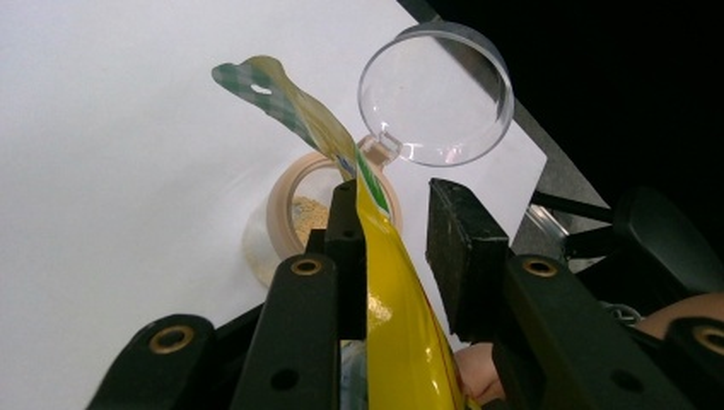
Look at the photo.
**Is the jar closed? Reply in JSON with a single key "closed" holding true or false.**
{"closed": false}

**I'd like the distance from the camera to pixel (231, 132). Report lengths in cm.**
29.0 centimeters

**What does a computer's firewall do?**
It monitors network traffic and blocks connections that aren't allowed by its rules.

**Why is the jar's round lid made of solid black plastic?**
The lid isn't black; it's clear and see-through.

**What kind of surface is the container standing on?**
It's standing on a plain white surface, like a tabletop.

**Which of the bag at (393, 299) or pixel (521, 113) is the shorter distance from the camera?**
the bag at (393, 299)

